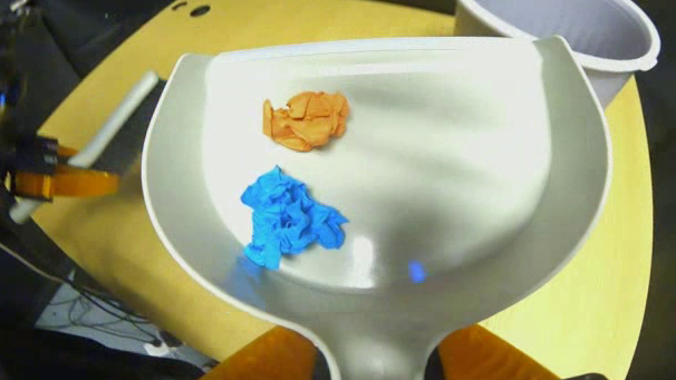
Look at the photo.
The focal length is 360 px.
gripper opening for the orange paper wad near (306, 120) = 4 centimetres.
the blue paper wad near (289, 218) depth (from camera) = 16 centimetres.
distance camera to the orange paper wad near (306, 120) = 17 centimetres.
estimated depth of the dustpan = 16 centimetres.
